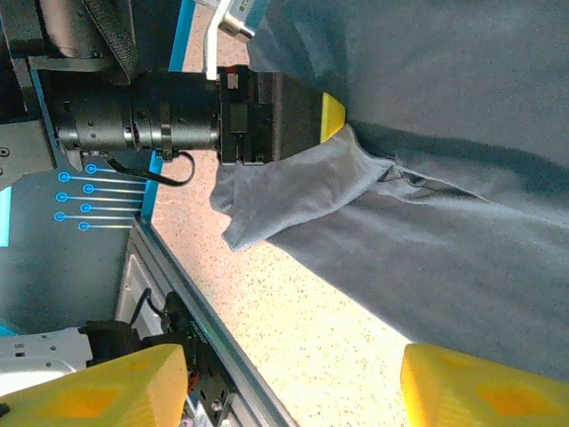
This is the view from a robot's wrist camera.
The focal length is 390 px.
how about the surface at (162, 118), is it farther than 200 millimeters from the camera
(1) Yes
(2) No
1
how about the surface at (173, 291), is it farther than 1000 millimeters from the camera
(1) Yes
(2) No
2
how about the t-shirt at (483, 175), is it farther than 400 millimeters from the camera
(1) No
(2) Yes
1
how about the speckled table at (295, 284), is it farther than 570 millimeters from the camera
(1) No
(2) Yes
1
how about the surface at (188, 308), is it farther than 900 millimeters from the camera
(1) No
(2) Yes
1
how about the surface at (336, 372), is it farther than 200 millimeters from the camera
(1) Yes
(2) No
1
